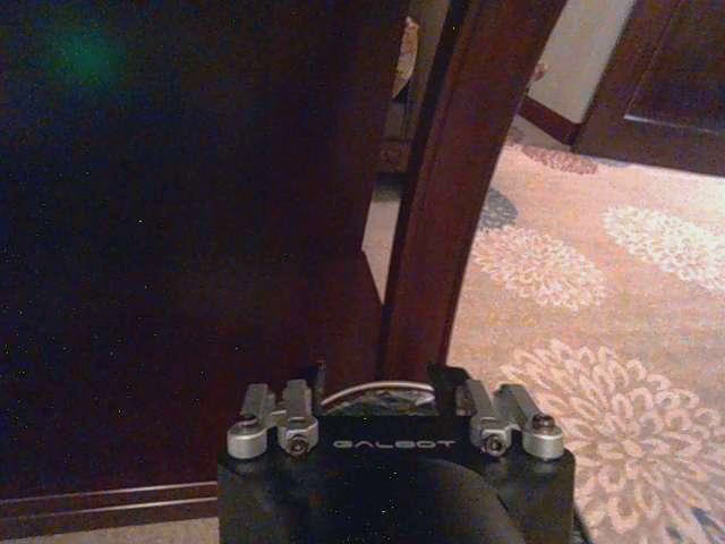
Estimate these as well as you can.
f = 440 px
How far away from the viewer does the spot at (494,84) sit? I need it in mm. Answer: around 322 mm
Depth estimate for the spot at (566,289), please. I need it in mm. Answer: around 1002 mm
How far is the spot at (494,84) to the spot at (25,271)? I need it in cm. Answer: around 70.6 cm
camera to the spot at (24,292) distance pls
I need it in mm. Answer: around 635 mm
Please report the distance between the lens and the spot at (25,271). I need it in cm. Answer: around 66.4 cm
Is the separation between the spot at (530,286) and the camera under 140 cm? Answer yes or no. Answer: yes
